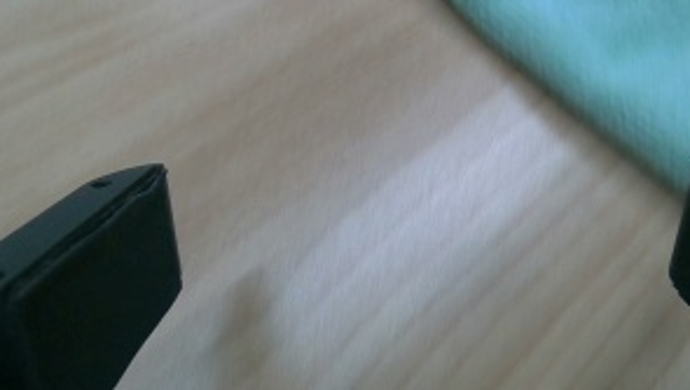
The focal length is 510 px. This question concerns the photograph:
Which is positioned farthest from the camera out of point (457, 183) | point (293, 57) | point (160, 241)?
point (293, 57)

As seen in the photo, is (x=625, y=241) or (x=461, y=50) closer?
(x=625, y=241)

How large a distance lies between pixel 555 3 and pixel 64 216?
0.458 ft

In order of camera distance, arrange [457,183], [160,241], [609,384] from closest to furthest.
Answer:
[160,241] → [609,384] → [457,183]

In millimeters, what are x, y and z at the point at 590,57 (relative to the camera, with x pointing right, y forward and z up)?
(71, 140, 40)

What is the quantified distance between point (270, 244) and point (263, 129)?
0.108ft

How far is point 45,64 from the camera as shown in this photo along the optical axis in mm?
156

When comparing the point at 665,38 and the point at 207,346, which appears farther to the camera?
the point at 665,38

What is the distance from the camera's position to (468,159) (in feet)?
0.43

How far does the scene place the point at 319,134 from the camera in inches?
5.47

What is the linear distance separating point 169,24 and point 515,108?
4.18 inches

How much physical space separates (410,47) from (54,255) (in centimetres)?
11.2

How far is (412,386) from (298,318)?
0.03 m

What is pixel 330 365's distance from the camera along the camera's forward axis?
11.4 cm

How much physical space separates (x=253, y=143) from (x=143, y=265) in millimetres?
65

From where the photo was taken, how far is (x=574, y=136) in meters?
0.13

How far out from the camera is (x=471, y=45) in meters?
0.15

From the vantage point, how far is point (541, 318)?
0.374ft

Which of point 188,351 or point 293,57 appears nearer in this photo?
point 188,351

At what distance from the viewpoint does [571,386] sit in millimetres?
108

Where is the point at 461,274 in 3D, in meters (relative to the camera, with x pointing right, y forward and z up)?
(0.028, 0.120, -0.019)

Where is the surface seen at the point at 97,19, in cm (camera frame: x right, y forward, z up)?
(-7.5, 16.1, 5.4)

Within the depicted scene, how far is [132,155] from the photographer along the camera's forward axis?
0.14 meters
